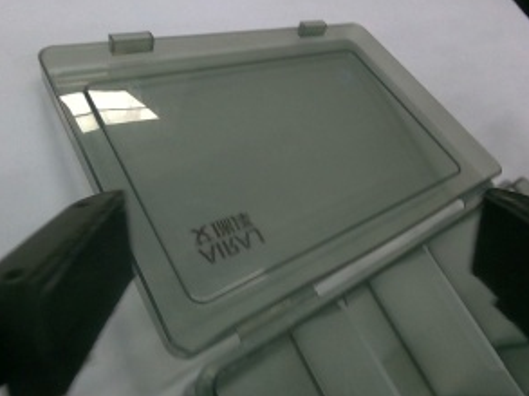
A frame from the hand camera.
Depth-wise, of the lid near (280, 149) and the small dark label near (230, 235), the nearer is the small dark label.
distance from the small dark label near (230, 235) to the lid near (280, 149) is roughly 6 cm
